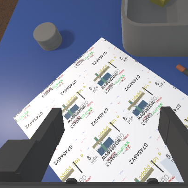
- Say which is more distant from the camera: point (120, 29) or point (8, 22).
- point (8, 22)
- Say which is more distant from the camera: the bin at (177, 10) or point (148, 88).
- the bin at (177, 10)
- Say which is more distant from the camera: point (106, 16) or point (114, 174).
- point (106, 16)
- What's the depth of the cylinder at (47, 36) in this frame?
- 0.286 metres
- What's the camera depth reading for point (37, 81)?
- 0.289 metres
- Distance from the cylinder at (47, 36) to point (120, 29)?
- 0.134 metres
